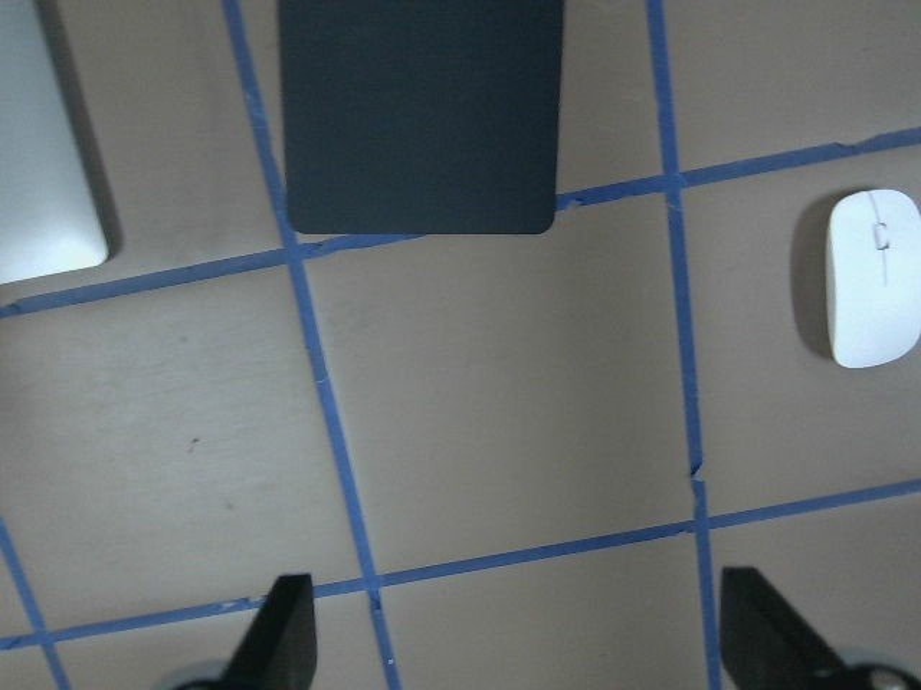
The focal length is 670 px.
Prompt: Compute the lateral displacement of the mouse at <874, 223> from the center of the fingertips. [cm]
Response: About 23.1 cm to the right.

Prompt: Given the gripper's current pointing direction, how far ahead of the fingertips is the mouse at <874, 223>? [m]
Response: 0.250 m in the pointing direction.

